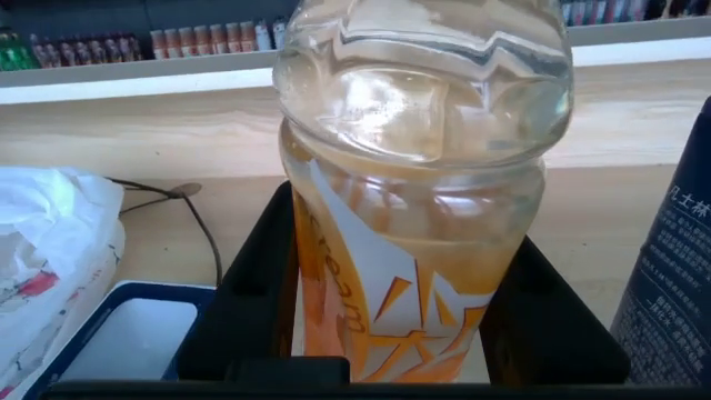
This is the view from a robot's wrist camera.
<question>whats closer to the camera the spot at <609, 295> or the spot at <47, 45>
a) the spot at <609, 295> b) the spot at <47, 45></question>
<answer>a</answer>
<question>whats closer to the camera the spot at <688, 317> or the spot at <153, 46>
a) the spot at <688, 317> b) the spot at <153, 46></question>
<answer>a</answer>
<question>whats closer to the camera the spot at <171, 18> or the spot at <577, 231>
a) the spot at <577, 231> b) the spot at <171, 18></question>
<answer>a</answer>
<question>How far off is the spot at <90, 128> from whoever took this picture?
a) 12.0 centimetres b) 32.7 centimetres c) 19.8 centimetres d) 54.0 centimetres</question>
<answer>d</answer>
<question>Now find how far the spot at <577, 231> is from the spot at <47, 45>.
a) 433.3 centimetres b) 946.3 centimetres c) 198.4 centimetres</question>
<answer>c</answer>
